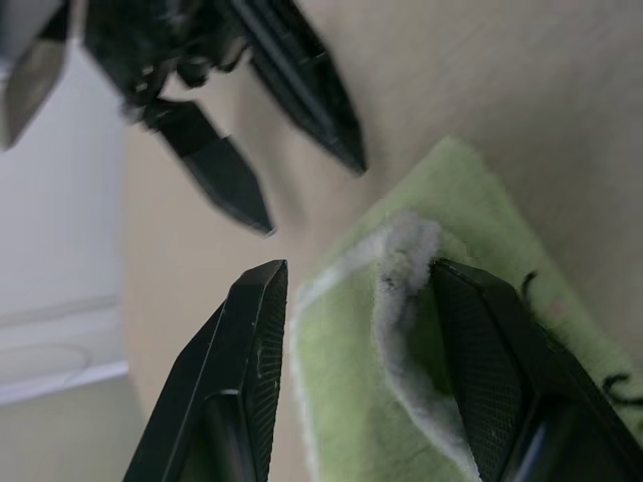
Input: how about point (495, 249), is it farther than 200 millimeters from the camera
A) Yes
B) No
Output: B
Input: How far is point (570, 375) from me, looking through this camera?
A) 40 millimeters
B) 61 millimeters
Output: B
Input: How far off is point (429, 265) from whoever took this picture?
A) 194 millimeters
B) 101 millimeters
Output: B
